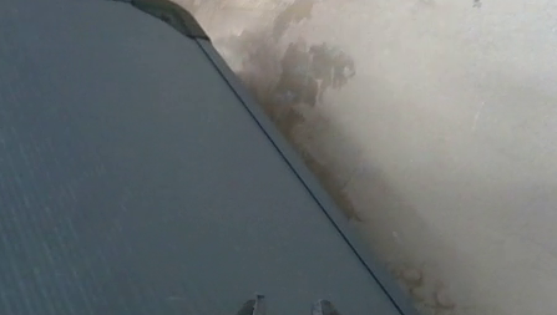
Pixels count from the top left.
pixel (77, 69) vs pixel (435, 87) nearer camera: pixel (77, 69)
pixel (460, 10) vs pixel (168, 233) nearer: pixel (168, 233)
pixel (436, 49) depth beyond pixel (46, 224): 11.1 centimeters
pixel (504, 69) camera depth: 25.4 centimeters
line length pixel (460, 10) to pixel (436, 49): 2.2 centimeters
